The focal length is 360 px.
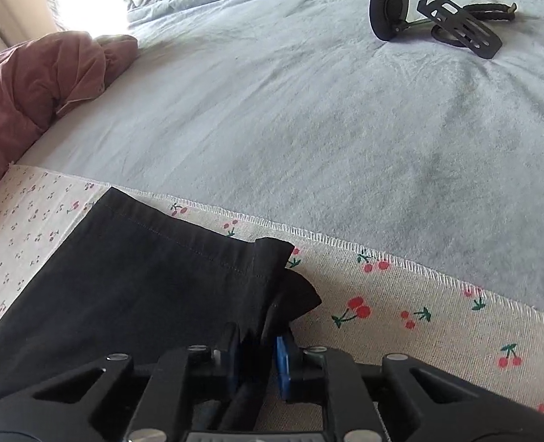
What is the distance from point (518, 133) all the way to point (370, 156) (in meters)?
0.103

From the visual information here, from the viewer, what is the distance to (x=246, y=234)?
21.8cm

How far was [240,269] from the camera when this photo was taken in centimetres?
17.7

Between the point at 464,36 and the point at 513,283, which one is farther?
the point at 464,36

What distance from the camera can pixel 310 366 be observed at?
3.67 inches

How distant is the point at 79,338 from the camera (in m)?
0.187

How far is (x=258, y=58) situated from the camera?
39.8 centimetres

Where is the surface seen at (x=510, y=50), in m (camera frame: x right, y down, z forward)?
(0.217, -0.159, 0.252)

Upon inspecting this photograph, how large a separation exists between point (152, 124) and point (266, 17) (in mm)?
275

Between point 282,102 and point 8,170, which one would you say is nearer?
point 282,102

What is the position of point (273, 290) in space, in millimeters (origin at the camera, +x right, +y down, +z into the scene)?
(1, 28, 142)

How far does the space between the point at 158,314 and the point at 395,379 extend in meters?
0.136

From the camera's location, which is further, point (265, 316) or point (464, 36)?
point (464, 36)

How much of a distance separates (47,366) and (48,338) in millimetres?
21

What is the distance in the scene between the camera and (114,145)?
380 millimetres

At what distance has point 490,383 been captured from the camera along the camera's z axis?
115 mm

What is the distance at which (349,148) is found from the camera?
0.789 feet

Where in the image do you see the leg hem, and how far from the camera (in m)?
[194,251], 0.198 m
